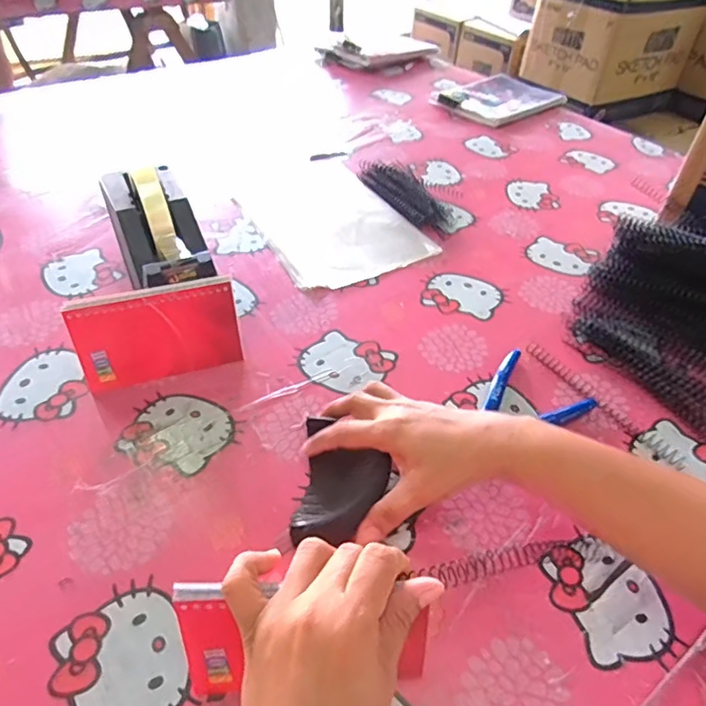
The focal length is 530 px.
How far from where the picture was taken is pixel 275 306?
1.769ft

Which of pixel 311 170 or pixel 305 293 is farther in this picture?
pixel 311 170

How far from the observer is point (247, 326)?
0.51 m

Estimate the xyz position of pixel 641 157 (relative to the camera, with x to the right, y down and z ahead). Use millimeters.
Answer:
(468, -317, 853)

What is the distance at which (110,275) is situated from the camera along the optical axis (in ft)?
1.85

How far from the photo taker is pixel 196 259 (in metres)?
0.43

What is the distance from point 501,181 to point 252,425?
545 millimetres

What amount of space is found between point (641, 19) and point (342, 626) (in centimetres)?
196.7

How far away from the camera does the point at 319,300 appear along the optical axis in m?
0.55

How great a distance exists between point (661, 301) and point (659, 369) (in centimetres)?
9.8

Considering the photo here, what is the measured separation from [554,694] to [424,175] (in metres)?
0.65

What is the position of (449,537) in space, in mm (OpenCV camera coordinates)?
(68, 131, 373)

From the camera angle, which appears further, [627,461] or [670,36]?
[670,36]

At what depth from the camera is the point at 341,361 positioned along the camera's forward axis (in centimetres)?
49.0

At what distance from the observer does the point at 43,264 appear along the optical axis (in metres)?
0.57

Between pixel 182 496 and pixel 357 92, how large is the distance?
0.89m

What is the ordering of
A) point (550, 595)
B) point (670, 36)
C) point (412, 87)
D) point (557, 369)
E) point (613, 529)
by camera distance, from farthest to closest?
point (670, 36) → point (412, 87) → point (557, 369) → point (550, 595) → point (613, 529)

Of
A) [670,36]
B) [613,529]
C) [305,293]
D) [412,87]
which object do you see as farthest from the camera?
[670,36]

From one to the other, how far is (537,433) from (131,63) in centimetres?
219.5

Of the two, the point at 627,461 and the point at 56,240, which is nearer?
the point at 627,461

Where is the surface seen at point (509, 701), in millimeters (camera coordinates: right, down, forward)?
(91, 203, 306)

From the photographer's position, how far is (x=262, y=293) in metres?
0.55

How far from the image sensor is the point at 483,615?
0.34m
